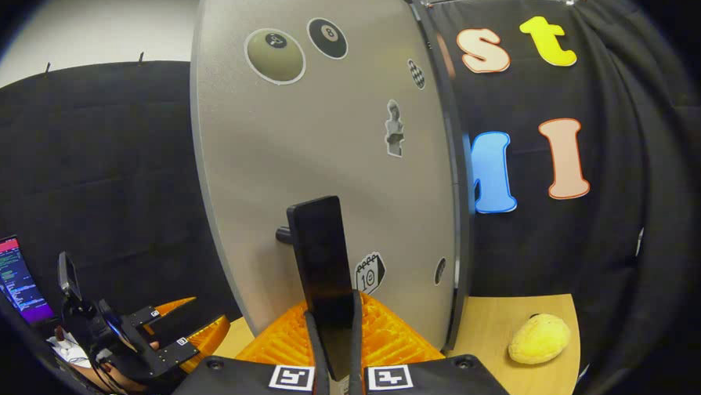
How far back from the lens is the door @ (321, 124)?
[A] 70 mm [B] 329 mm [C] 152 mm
[C]
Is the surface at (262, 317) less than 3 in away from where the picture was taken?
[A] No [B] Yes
[A]
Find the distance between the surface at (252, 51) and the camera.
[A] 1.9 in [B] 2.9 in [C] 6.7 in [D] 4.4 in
[D]
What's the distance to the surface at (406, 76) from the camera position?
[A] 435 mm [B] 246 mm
[B]
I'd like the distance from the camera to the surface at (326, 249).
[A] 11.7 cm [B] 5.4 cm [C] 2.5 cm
[A]
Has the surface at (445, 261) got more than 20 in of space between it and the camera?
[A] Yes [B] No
[B]
